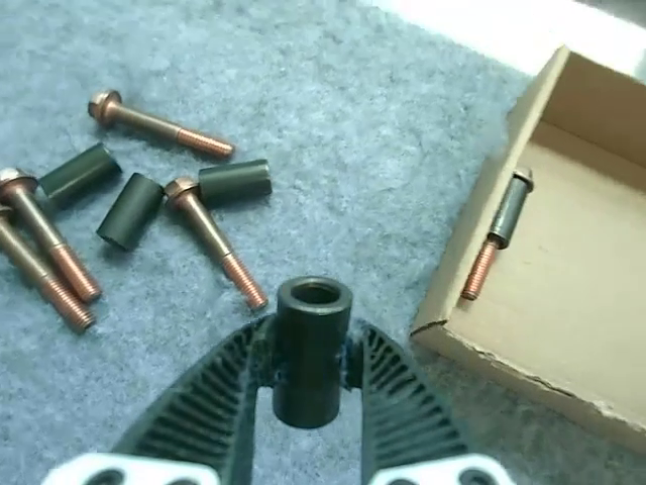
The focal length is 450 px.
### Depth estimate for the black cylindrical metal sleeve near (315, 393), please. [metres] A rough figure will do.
~0.12 m.

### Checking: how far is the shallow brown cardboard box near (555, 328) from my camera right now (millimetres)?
~226 mm.

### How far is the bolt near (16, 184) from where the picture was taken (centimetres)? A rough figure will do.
~21 cm.

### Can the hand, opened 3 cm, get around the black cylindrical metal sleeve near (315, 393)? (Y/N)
Y.

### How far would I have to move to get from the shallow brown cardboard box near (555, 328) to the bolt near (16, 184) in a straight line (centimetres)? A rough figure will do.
~27 cm.

